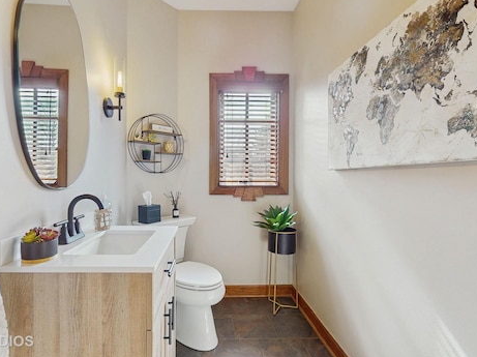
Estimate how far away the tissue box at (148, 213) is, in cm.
227.5
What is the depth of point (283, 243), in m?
2.361
